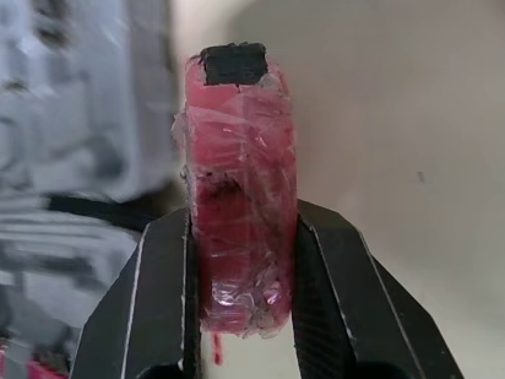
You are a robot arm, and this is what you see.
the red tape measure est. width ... 1.8 centimeters
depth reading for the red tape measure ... 7.7 centimeters
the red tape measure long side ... 5.2 centimeters
